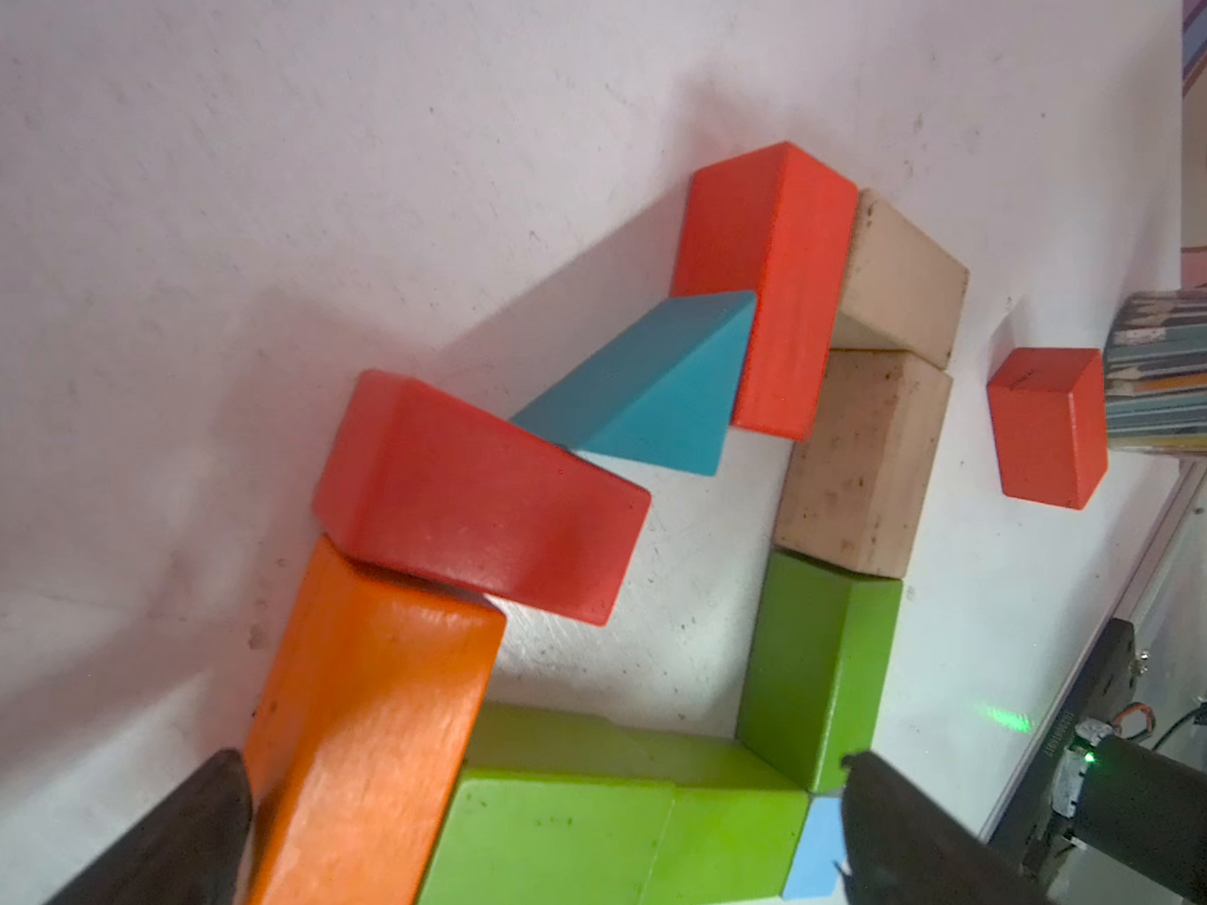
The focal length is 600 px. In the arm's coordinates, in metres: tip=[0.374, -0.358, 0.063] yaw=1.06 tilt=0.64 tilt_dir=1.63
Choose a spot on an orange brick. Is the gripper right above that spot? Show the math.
Orange brick: pixel (388, 651)
Going straight down, the gripper lands at: (488, 729)
Gap right in the image ~ -0.017 m
Gap up in the image ~ 0.019 m
Image right, in the arm's axes = (cos(yaw), sin(yaw)) = (cos(1.06), sin(1.06)) = (0.489, 0.872)
Image up, in the arm's axes = (-sin(yaw), cos(yaw)) = (-0.872, 0.489)
Move = gap right * image right + gap up * image up = -0.017 * (0.489, 0.872) + 0.019 * (-0.872, 0.489) = (-0.025, -0.006) m
New position = tip + move = (0.374, -0.358) + (-0.025, -0.006) = (0.349, -0.364) m
Length of the move = sqrt((-0.025)**2 + (-0.006)**2) = 0.026 m
Lined up (within 0.02 m)? 0.026 >= 0.02, so no
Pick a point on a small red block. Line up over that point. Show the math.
Small red block: pixel (767, 230)
Going straight down, the gripper lands at: (488, 729)
Gap right in the image ~ 0.070 m
Gap up in the image ~ 0.090 m
Image right, in the arm's axes = (cos(yaw), sin(yaw)) = (cos(1.06), sin(1.06)) = (0.489, 0.872)
Image up, in the arm's axes = (-sin(yaw), cos(yaw)) = (-0.872, 0.489)
Move = gap right * image right + gap up * image up = 0.070 * (0.489, 0.872) + 0.090 * (-0.872, 0.489) = (-0.044, 0.105) m
New position = tip + move = (0.374, -0.358) + (-0.044, 0.105) = (0.330, -0.253) m
Length of the move = sqrt((-0.044)**2 + 0.105**2) = 0.114 m
Lined up before moving (within 0.02 m)? 0.114 >= 0.02, so no
